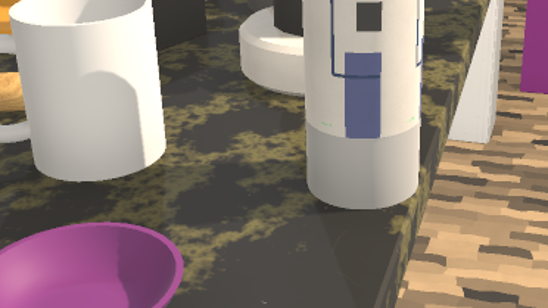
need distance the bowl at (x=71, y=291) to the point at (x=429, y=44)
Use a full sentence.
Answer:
Taking depth into account, the bowl at (x=71, y=291) and the point at (x=429, y=44) are 37.2 centimeters apart.
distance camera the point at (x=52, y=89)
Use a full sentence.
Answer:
The point at (x=52, y=89) has a depth from the camera of 44.1 centimeters.
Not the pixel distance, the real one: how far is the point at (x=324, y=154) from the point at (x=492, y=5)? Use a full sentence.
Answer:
The distance from the point at (x=324, y=154) to the point at (x=492, y=5) is 177.0 centimeters.
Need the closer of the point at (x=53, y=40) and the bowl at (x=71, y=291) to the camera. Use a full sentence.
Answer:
Measured from the camera, the closer of the point at (x=53, y=40) and the bowl at (x=71, y=291) is the bowl at (x=71, y=291).
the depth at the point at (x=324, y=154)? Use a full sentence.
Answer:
The distance between the camera and the point at (x=324, y=154) comes out to 41.8 centimeters.
